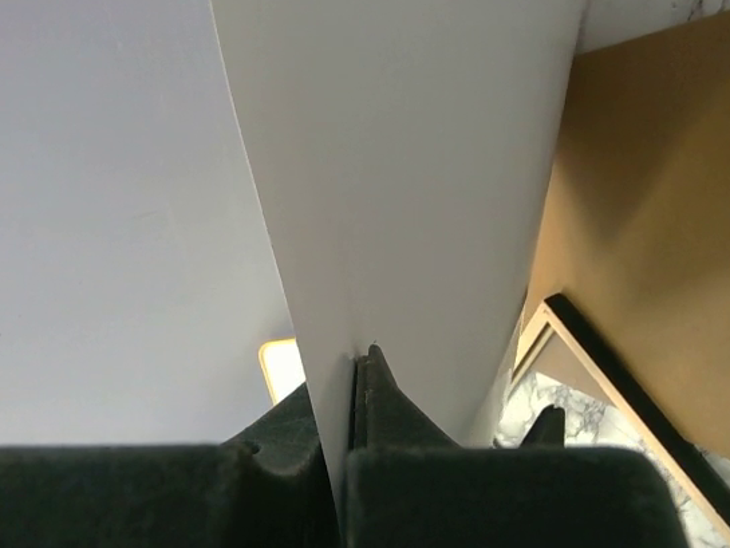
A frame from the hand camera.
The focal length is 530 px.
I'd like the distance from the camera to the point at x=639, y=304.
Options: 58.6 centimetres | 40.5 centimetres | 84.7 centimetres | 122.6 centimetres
40.5 centimetres

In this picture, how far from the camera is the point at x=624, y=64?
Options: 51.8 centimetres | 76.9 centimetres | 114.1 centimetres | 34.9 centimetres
34.9 centimetres

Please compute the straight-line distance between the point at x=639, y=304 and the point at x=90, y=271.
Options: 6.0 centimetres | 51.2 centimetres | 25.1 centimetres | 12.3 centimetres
51.2 centimetres

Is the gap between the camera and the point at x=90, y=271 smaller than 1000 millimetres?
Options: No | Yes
Yes

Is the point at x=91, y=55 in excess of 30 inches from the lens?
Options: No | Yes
No

